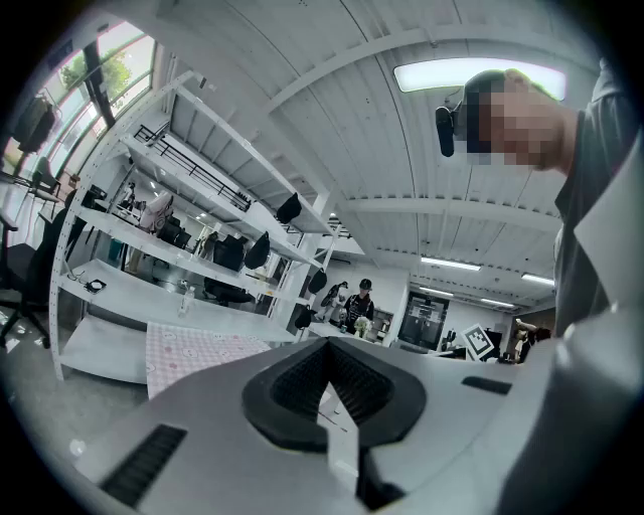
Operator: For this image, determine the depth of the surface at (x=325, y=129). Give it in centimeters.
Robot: About 146.3 centimeters
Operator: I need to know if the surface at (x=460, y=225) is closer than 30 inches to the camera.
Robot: No
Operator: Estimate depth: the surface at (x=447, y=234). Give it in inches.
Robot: About 88.8 inches
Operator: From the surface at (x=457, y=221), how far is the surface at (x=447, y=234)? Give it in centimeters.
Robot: About 43.9 centimeters
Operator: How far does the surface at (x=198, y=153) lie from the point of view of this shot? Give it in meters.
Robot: About 0.959 meters
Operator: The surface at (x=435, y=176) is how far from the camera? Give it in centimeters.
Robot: About 152.2 centimeters
